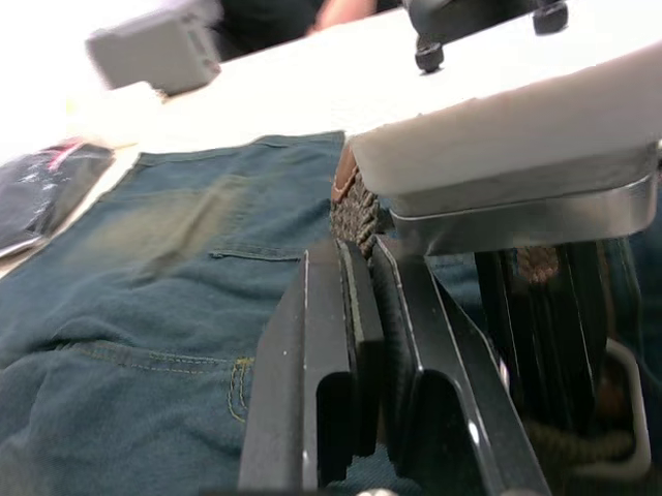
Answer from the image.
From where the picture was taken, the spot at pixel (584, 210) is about 64 mm away.
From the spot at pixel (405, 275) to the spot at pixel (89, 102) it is 691 mm.
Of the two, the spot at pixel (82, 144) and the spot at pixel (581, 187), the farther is the spot at pixel (82, 144).
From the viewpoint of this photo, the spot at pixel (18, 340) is 292 mm away.
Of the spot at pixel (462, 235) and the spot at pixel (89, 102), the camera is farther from the spot at pixel (89, 102).
